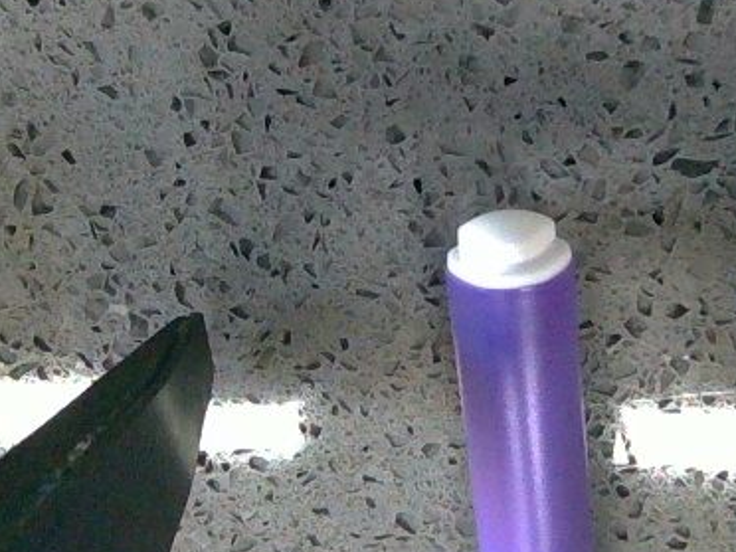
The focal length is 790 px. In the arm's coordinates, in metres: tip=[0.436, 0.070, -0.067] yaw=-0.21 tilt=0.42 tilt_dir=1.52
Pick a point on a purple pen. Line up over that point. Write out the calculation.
Purple pen: pixel (509, 270)
Spot straight below the gripper: (510, 339)
Offset right in the image: about 0.000 m
Offset up in the image: about 0.011 m
Image right, in the arm's axes = (cos(yaw), sin(yaw)) = (cos(-0.21), sin(-0.21)) = (0.978, -0.208)
Image up, in the arm's axes = (-sin(yaw), cos(yaw)) = (0.208, 0.978)
Move = offset right * image right + offset up * image up = 0.000 * (0.978, -0.208) + 0.011 * (0.208, 0.978) = (0.002, 0.011) m
Target = tip + move = (0.436, 0.070) + (0.002, 0.011) = (0.438, 0.081) m
Distance to move = sqrt(0.002^2 + 0.011^2) = 0.011 m
Lined up before the move (within 0.02 m)? 0.011 < 0.02, so yes
